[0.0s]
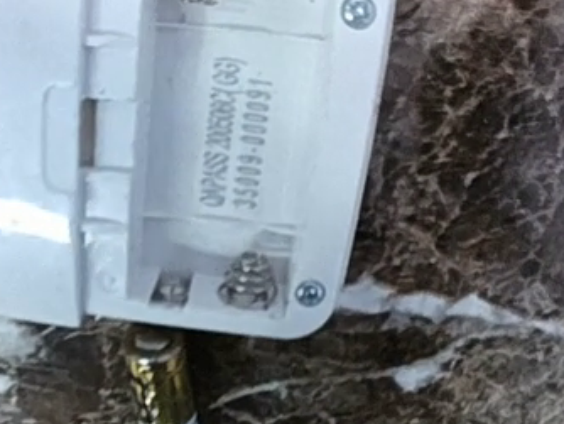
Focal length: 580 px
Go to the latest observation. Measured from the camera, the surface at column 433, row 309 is 9.2 centimetres away.
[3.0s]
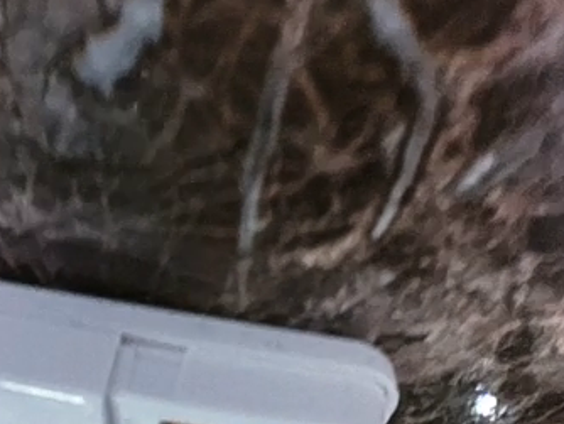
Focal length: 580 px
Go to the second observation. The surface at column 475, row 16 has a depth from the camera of 4.5 centimetres.
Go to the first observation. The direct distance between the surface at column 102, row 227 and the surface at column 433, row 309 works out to 5.4 centimetres.
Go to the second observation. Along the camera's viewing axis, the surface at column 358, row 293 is 6.6 centimetres out.
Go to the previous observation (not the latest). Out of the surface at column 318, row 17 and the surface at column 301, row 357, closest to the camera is the surface at column 318, row 17.
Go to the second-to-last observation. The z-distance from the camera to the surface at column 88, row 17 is 6.0 centimetres.
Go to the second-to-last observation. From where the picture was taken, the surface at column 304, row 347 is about 9.5 centimetres away.
